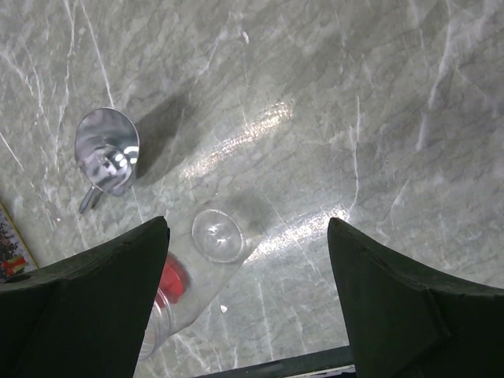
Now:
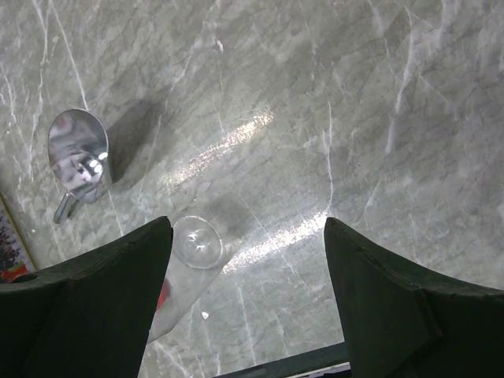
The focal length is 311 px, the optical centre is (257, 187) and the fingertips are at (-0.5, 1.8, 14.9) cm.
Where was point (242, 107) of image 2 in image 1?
[267, 101]
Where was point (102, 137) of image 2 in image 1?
[131, 132]
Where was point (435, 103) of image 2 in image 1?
[473, 98]
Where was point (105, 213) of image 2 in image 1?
[128, 204]
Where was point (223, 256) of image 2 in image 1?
[243, 250]
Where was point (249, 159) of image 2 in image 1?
[272, 154]
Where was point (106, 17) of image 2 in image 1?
[132, 9]
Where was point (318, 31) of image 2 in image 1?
[348, 21]
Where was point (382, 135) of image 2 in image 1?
[413, 131]
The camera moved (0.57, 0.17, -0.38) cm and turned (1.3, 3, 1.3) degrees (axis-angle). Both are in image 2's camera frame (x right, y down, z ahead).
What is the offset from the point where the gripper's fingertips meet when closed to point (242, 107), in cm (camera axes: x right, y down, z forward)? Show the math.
Same point in image 1: (267, 101)
Lens distortion: small
Corrected for the turn = (267, 101) rotated by (-1.3, -3, -1.3) degrees = (249, 109)
Parallax in x = 249 - 242 = 7 px, too small to triangulate
Depth by eye ~ 25.7 cm
Right of the camera = (x - centre x) * depth / focal length = (242 - 257) * 25.7 / 311 = -1.2 cm
Down from the camera = (y - centre y) * depth / focal length = (107 - 187) * 25.7 / 311 = -6.6 cm
Offset = (right, down, depth) - fingertips = (-1.2, -6.6, 25.7) - (-0.5, 1.8, 14.9) = (-0.7, -8.4, 10.8) cm
Between the fingers? no
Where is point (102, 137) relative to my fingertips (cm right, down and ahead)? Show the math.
Same point in image 1: (131, 132)
Lens distortion: small
Corrected for the turn = (131, 132) rotated by (-1.3, -3, -1.3) degrees = (111, 141)
Parallax in x = 111 - 102 = 9 px, too small to triangulate
Depth by eye ~ 28.1 cm
Right of the camera ~ -14.2 cm
Down from the camera ~ -4.6 cm
Offset = (right, down, depth) - fingertips = (-14.2, -4.6, 28.1) - (-0.5, 1.8, 14.9) = (-13.7, -6.4, 13.2) cm
Between the fingers? no
